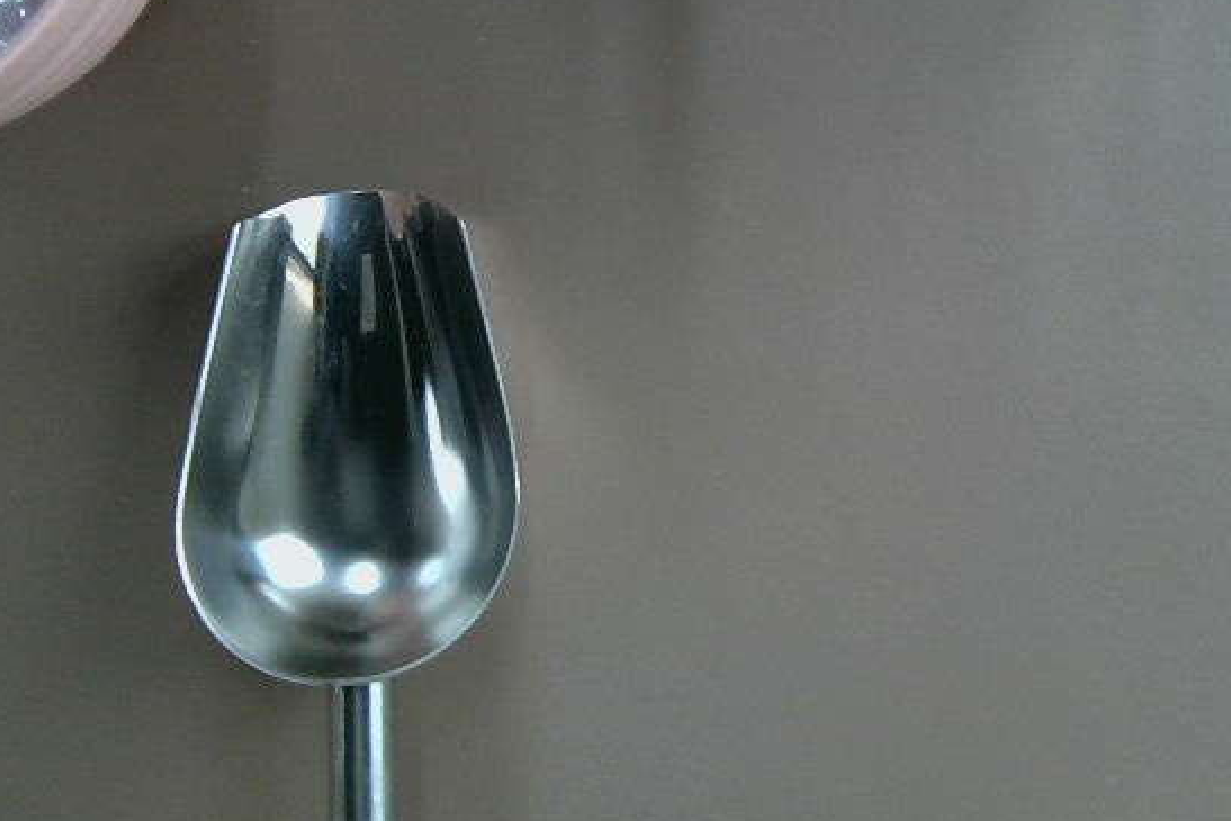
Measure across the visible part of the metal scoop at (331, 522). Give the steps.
Actual span ≈ 9.7 cm
Edges: (177, 492), (508, 558)
Apparent span = √((508 - 177)² + (558 - 492)²) = 338 px
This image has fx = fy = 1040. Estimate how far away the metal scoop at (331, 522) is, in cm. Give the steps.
Depth = focal length × actual span / apparent span = 1040 × 9.7 / 338 = 29.8 cm
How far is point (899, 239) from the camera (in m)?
0.345
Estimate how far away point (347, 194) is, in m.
0.325
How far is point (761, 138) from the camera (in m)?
0.341
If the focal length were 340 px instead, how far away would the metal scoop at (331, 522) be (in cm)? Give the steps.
Depth = focal length × actual span / apparent span = 340 × 9.7 / 338 = 9.8 cm
